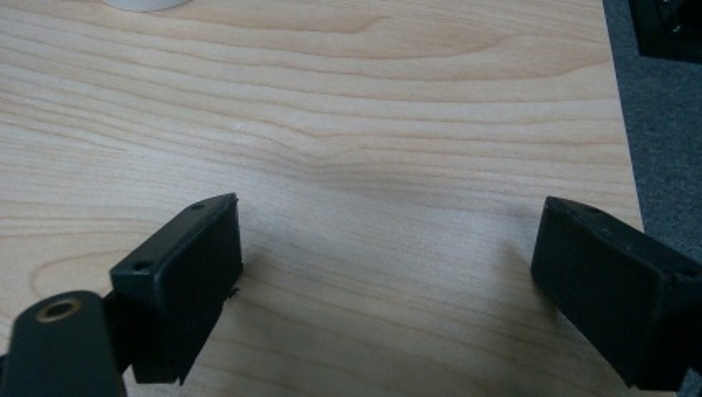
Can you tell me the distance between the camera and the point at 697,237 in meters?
0.689

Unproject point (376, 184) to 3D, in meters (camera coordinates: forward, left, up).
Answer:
(0.115, -0.008, 0.004)

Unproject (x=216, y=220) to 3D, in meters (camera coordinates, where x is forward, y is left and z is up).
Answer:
(0.076, 0.028, -0.005)

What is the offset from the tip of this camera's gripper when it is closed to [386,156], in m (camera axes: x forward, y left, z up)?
(0.008, -0.003, 0.021)

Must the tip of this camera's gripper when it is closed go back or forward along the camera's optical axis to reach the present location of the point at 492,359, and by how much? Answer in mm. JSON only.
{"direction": "back", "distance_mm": 21}

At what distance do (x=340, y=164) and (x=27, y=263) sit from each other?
96 mm

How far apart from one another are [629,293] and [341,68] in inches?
4.51

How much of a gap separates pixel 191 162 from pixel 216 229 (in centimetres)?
5.3

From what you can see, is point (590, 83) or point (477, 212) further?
point (590, 83)

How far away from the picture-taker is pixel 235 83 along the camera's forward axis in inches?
5.35

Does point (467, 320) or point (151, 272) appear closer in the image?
point (151, 272)

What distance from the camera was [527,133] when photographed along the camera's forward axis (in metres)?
0.124

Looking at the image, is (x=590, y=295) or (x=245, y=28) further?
(x=245, y=28)

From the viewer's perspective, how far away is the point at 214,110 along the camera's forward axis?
0.130 meters

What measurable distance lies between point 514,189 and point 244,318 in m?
0.089

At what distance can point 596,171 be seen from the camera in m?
0.118

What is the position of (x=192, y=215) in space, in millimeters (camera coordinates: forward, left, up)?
(76, 33, -4)

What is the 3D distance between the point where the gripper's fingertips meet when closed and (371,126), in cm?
3.5

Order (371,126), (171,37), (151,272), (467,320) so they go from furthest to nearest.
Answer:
(171,37) > (371,126) > (467,320) > (151,272)

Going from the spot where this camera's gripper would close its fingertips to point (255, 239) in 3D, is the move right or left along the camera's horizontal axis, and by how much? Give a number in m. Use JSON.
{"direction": "left", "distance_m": 0.037}

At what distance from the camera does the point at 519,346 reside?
0.093 metres

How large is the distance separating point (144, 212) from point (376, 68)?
9.6 cm

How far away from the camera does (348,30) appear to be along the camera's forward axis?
15.0 centimetres

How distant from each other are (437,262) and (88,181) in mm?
113

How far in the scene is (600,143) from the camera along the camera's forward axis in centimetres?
12.3

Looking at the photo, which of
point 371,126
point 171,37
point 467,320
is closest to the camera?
point 467,320

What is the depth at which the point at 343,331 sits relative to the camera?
94 millimetres
